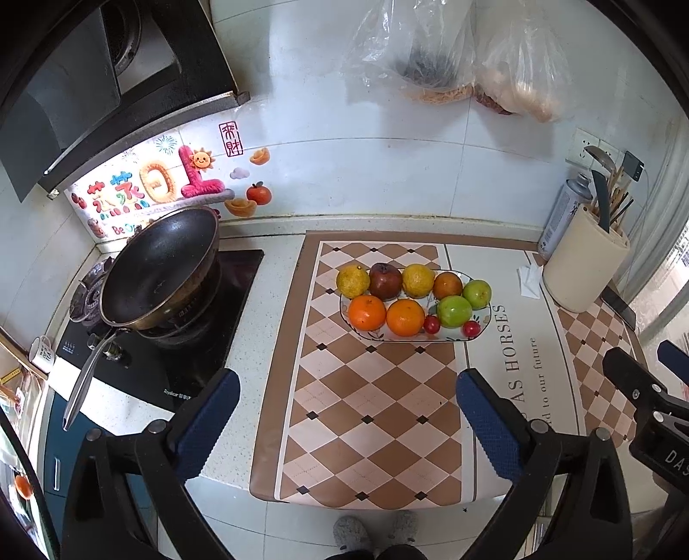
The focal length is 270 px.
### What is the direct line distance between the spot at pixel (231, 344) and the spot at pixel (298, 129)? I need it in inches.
About 17 in apart.

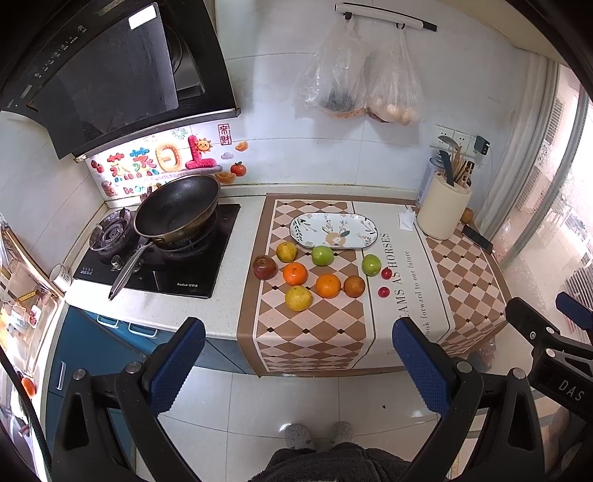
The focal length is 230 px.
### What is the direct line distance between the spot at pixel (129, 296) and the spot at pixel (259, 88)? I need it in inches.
About 30 in apart.

